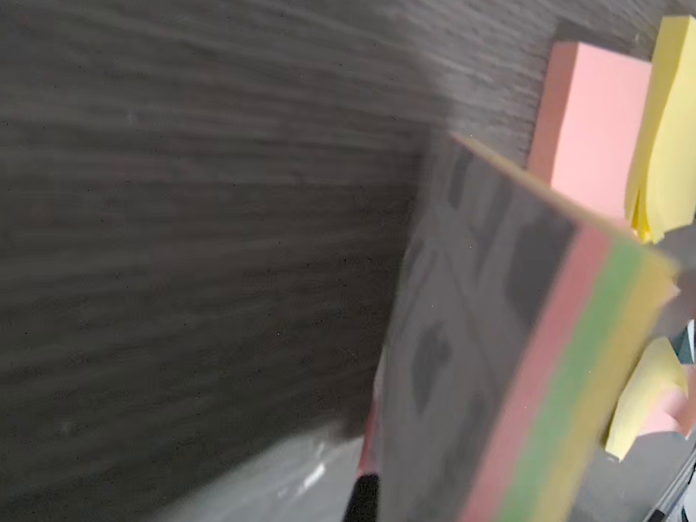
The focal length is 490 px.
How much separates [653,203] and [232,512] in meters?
0.166

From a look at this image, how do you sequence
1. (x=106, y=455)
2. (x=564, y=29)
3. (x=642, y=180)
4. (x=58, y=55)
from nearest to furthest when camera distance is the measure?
(x=58, y=55) < (x=106, y=455) < (x=564, y=29) < (x=642, y=180)

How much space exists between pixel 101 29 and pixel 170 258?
0.028 m

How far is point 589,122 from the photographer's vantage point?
121 mm

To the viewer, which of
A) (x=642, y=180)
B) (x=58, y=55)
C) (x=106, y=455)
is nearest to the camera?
(x=58, y=55)

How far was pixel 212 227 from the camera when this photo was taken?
0.073m

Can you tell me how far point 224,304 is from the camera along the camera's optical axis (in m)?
0.079

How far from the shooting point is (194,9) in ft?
0.199

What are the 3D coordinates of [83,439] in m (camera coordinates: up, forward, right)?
(-0.022, 0.073, -0.036)

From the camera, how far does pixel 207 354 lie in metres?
0.081

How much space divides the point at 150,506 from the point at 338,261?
4.7 centimetres

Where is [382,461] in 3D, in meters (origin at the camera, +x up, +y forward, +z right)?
(-0.031, 0.084, 0.006)

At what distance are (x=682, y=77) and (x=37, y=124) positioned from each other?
0.607 feet

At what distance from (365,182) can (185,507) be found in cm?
6.0

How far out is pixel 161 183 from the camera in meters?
0.066

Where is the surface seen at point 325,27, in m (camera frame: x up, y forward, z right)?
(0.033, 0.072, -0.003)

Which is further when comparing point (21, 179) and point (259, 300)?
point (259, 300)

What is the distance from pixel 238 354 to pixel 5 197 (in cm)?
4.0

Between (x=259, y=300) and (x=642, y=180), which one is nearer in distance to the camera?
(x=259, y=300)

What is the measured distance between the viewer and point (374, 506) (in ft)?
0.277

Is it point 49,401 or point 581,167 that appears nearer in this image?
point 49,401

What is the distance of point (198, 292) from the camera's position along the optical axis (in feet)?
0.248

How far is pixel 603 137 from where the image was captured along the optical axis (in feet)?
0.425
